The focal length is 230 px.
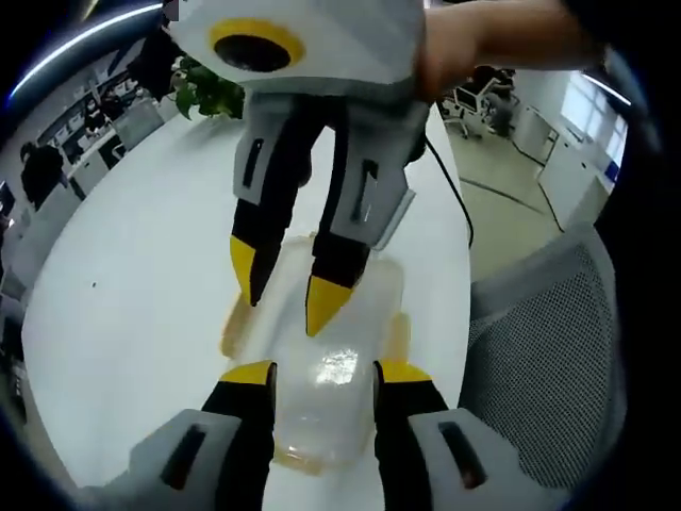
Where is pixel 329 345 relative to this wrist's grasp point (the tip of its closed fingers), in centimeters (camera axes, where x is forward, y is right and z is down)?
(8.9, -0.4, 3.7)

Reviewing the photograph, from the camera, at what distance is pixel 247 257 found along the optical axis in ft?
0.41

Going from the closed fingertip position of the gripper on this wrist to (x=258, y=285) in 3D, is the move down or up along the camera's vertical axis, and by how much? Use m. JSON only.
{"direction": "up", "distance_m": 0.032}

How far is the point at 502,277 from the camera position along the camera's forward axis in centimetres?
21.2

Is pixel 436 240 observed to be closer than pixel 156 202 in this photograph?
Yes

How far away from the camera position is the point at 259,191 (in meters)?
0.11

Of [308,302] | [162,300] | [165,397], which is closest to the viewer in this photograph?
[308,302]

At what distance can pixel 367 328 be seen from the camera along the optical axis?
0.731 feet

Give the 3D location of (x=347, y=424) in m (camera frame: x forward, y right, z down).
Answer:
(0.168, 0.011, 0.155)

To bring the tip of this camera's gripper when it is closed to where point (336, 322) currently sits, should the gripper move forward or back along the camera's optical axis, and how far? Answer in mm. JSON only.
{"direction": "forward", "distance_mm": 103}

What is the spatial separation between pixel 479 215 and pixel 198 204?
1.80 meters

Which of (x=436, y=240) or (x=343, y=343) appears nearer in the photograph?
(x=343, y=343)

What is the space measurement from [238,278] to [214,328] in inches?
5.10

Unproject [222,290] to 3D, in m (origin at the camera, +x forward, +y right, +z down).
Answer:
(0.246, -0.135, 0.039)

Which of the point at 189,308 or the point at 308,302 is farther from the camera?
the point at 189,308

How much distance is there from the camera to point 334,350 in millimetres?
210

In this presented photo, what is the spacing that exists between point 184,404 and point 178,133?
84.1 centimetres

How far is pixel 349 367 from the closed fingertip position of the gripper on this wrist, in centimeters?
9.5

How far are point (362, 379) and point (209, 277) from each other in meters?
0.22

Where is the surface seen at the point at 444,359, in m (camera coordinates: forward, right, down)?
(0.200, 0.114, 0.107)

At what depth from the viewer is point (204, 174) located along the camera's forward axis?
387 mm

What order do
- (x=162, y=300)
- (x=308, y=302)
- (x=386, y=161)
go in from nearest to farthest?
(x=386, y=161)
(x=308, y=302)
(x=162, y=300)

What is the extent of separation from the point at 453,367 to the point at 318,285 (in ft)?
0.61

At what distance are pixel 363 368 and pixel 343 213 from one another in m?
0.17

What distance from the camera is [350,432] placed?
0.533ft

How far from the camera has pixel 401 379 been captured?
85 millimetres

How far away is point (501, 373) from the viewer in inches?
6.61
